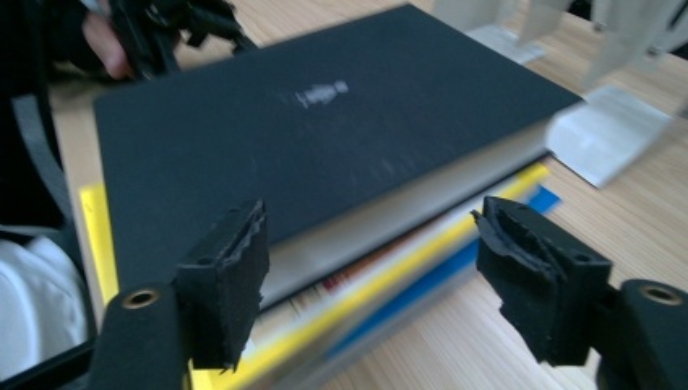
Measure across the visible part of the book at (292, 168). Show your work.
Real size ≈ 21.8 cm
Edges: (111, 221), (563, 90)
Size in pixels = √((563 - 111)² + (221 - 90)²) = 471 px
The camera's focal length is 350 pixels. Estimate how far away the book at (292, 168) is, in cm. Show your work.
Distance from the camera = focal length × real size / size in pixels = 350 × 21.8 / 471 = 16.2 cm
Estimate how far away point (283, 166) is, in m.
0.152
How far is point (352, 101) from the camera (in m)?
0.183
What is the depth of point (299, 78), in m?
0.198
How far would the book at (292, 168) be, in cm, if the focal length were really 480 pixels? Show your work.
Distance from the camera = focal length × real size / size in pixels = 480 × 21.8 / 471 = 22.2 cm
